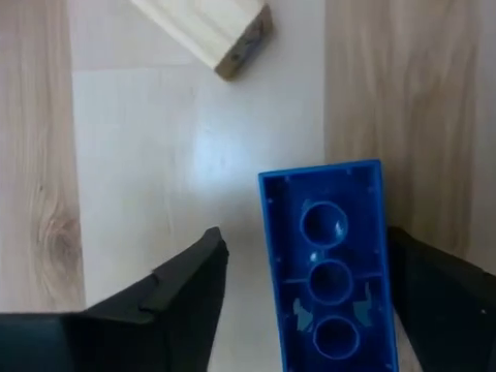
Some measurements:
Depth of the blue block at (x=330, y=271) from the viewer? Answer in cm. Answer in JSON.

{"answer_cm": 9}

